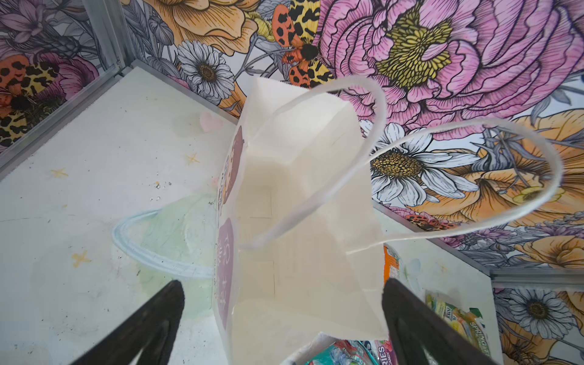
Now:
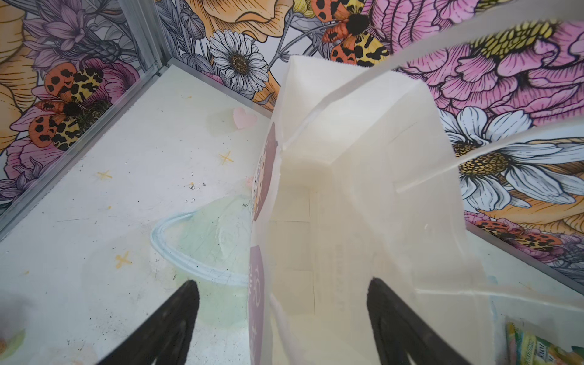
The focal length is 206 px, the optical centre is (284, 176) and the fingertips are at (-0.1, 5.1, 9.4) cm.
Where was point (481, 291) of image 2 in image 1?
[379, 242]
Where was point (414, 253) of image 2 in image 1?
[345, 226]
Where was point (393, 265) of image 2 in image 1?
[332, 239]
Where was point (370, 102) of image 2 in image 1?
[316, 115]
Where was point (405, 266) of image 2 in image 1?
[339, 238]
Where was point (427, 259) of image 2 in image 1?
[352, 229]
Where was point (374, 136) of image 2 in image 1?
[319, 142]
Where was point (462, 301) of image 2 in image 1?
[370, 252]
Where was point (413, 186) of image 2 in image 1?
[344, 179]
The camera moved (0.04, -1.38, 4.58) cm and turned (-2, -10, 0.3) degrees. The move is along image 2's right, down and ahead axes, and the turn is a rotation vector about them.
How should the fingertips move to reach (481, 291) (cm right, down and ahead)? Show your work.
Match in image 1: (379, 242)
Lens distortion: small
Without the rotation = (379, 242) rotated by (2, 10, -0.3) degrees = (426, 240)
Shift in x = 426 − 481 = -55 px
Pixels from centre = 426 − 284 = 142 px
Depth = (focal length × move right − pixels from centre × move ahead) / shift = (206 × 0.04 − 142 × 4.58) / (-55) = (8.24 − 650.36) / (-55) = -642.12 / (-55) = 11.7 cm
Right of the camera ≈ 11.2 cm
Down from the camera ≈ 6.1 cm
Offset = (right, down, depth) − fingertips = (11.2, 6.1, 11.7) − (-0.1, 5.1, 9.4) = (11.3, 1.0, 2.3) cm
Would the fingertips close on that exact spot? no
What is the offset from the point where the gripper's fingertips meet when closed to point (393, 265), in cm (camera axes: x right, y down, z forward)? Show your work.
Match in image 1: (332, 239)
Lens distortion: small
Without the rotation = (332, 239) rotated by (2, 10, -0.3) degrees = (372, 234)
Shift in y = 234 − 265 = -31 px
Pixels from centre = 234 − 176 = 58 px
Depth = (focal length × move down − pixels from centre × move ahead) / shift = (206 × (-1.38) − 58 × 4.58) / (-31) = (-284.28 − 265.64) / (-31) = -549.92 / (-31) = 17.7 cm
Right of the camera ≈ 9.4 cm
Down from the camera ≈ 7.2 cm
Offset = (right, down, depth) − fingertips = (9.4, 7.2, 17.7) − (-0.1, 5.1, 9.4) = (9.5, 2.1, 8.3) cm
Would the fingertips close on that exact spot? no
